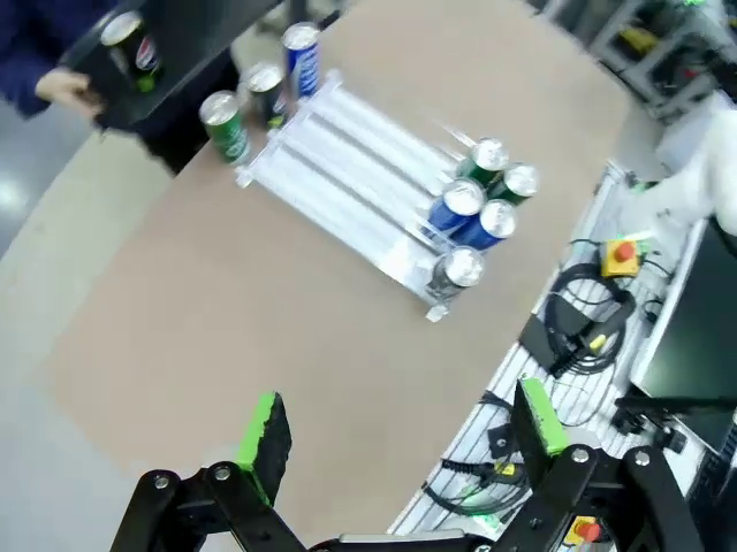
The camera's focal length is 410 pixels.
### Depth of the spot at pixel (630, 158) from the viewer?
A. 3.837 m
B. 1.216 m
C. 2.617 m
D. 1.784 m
D

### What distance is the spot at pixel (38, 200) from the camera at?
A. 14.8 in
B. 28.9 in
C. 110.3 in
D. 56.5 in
D

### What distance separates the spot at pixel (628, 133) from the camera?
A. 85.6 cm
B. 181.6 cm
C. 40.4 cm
B

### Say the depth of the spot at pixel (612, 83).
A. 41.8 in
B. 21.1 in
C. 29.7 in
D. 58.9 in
C

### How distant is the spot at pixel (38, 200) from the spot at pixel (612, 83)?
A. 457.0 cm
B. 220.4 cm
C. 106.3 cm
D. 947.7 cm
B

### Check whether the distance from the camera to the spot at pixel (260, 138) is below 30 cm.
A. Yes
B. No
B

